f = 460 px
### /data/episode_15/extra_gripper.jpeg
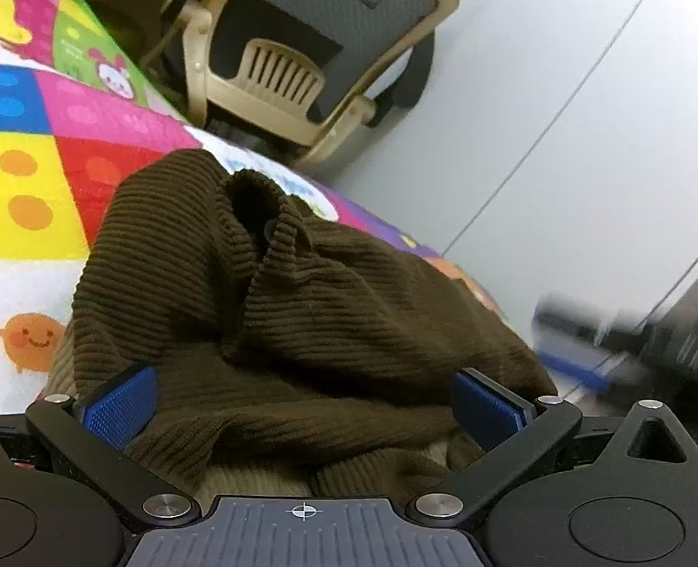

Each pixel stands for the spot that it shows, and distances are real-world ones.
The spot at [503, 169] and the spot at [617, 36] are 0.348 meters apart.
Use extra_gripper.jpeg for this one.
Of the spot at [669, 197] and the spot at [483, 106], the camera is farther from the spot at [483, 106].
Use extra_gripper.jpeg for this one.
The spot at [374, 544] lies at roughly 0.054 meters from the camera.
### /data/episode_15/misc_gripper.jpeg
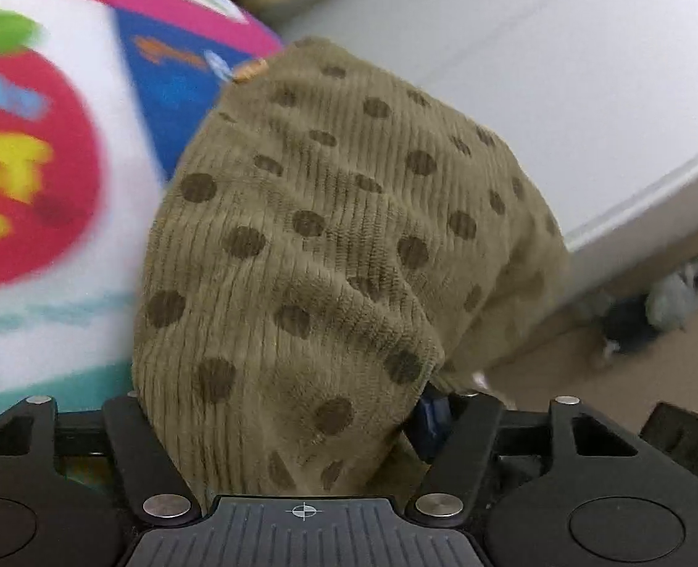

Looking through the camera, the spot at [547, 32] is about 0.617 meters away.
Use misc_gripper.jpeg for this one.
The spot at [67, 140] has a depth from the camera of 0.138 meters.
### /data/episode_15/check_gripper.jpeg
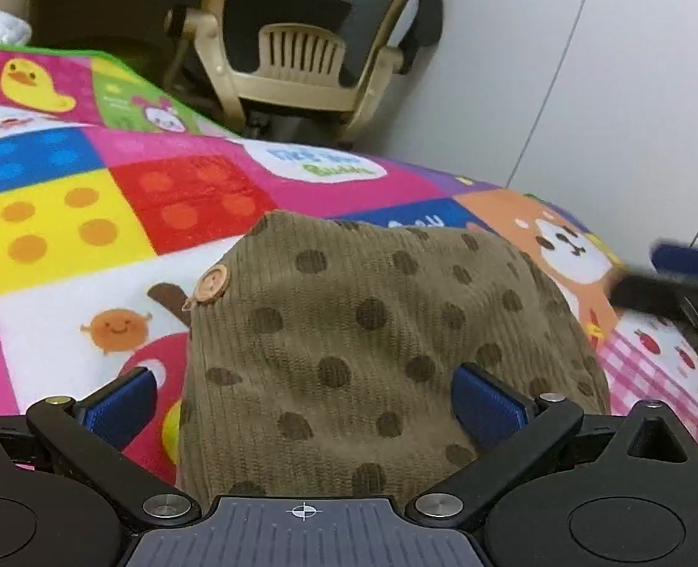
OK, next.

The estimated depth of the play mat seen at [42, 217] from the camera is 0.218 meters.
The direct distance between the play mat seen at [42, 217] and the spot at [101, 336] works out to 0.099 meters.
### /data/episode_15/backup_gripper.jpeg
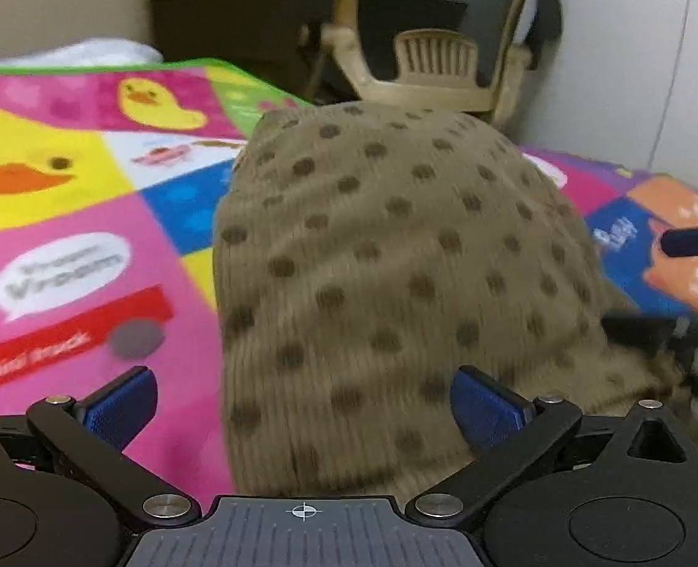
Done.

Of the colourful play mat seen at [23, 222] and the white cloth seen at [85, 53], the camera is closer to the colourful play mat.
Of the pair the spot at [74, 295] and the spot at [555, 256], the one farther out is the spot at [74, 295].
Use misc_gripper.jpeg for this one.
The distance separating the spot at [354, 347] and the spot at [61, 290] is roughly 0.087 meters.
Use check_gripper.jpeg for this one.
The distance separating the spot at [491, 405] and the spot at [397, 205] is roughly 0.271 meters.
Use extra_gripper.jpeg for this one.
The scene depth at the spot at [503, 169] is 0.804 meters.
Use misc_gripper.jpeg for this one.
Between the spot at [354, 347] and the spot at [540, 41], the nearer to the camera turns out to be the spot at [354, 347].
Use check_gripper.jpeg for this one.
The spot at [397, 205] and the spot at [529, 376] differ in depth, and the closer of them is the spot at [529, 376].
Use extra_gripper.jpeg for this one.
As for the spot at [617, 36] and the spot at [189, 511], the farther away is the spot at [617, 36].
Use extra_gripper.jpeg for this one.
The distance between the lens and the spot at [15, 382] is 0.118 meters.
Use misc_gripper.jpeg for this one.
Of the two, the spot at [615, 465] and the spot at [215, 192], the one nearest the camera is the spot at [615, 465].
